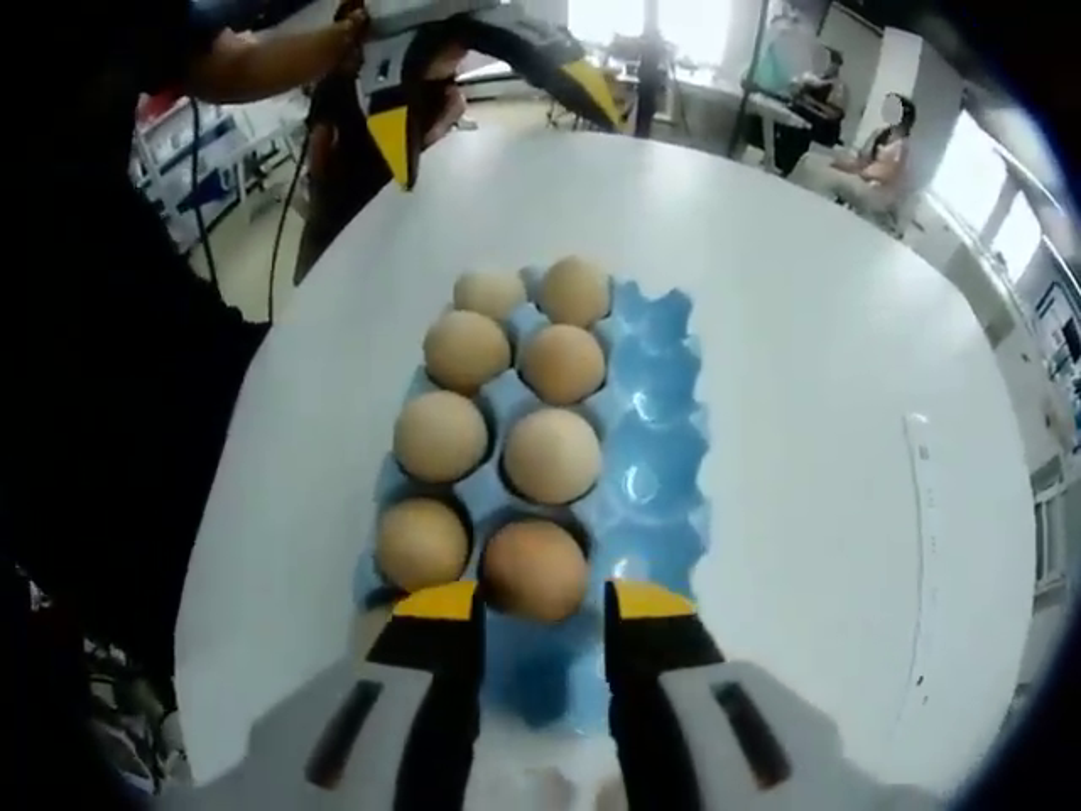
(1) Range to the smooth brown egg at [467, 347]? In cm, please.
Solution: 15.5 cm
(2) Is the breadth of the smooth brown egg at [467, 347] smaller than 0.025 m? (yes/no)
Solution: no
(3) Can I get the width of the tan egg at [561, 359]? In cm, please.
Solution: 3.6 cm
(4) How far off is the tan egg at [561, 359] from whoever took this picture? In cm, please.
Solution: 15.4 cm
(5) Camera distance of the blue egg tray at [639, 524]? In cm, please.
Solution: 14.1 cm
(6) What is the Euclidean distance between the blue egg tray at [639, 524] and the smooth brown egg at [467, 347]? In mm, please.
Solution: 108 mm
